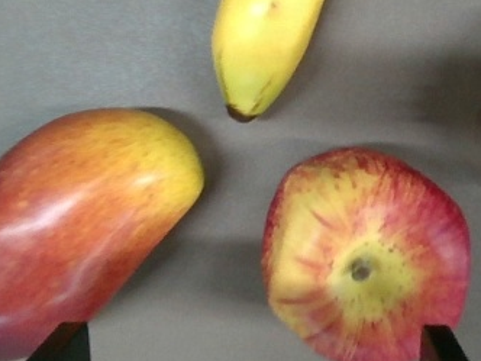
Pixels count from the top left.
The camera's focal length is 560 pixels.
Does the right half of the photo contain less or more of the apple than the left half? Return JSON. -> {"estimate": "more"}
If a tape measure were stretched from the apple to the mango, which way would it unroll in the image, right or left? Return JSON. -> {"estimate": "left"}
With the camera turning rightward, would whatever is at the centre of the current view leave the shot earlier or later than the mango? Return JSON. -> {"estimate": "later"}
